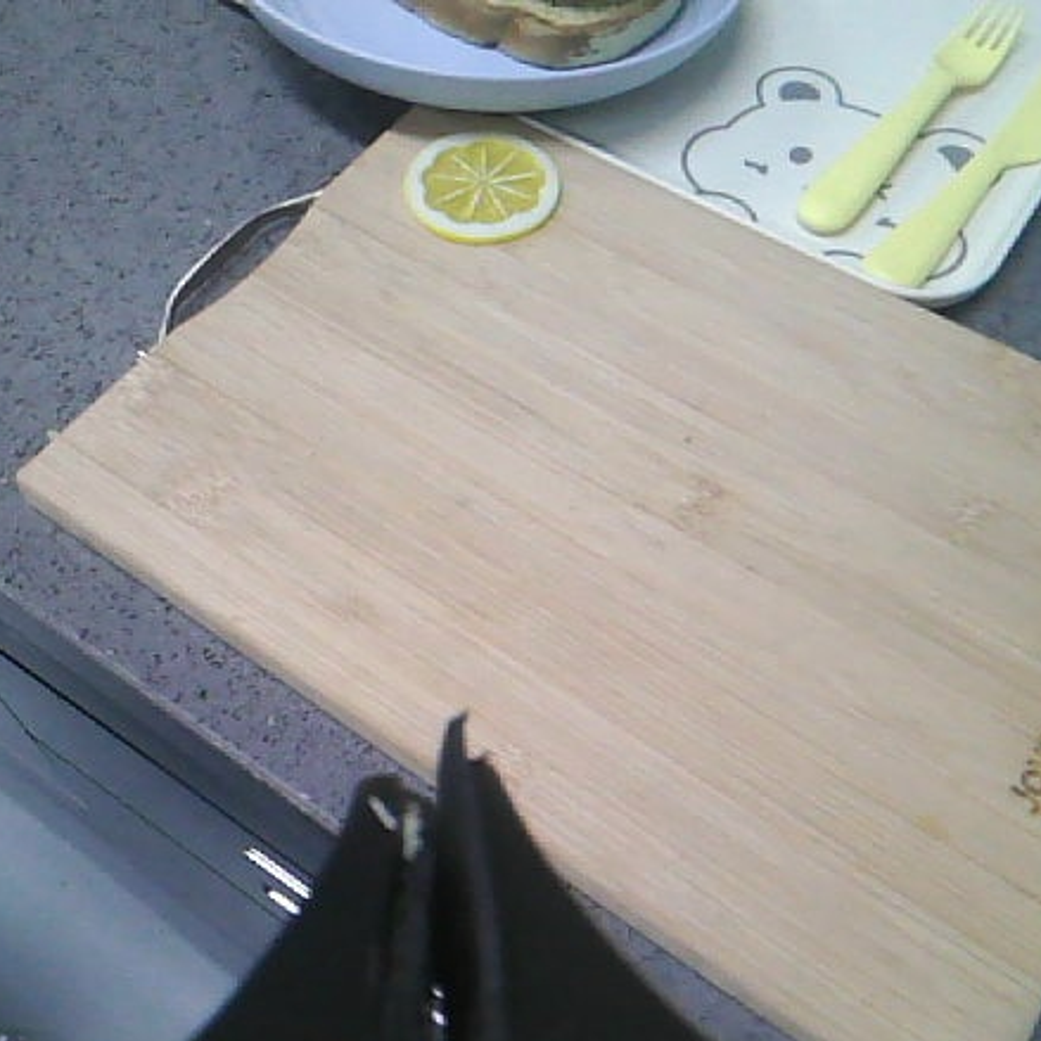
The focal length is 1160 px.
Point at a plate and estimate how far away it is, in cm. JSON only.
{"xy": [387, 69], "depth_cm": 43.8}
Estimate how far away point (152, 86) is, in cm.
50.1
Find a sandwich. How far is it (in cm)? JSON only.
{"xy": [594, 41], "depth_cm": 46.4}
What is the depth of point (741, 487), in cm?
37.6
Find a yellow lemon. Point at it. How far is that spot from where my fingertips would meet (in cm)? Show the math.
Where the fingertips would meet: pixel (440, 862), depth ~ 11.7 cm
Yellow lemon: pixel (477, 188), depth ~ 44.1 cm
Forward = object depth - fingertip depth = 44.1 - 11.7 = 32.4 cm
Right of the fingertips ~ 2.3 cm
Down from the fingertips ~ -16.5 cm
Straight-line distance = sqrt(forward**2 + right**2 + down**2) = sqrt(32.4**2 + 2.3**2 + (-16.5)**2) = 36.4 cm
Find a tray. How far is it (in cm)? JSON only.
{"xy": [741, 124], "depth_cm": 48.2}
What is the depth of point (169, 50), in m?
0.513
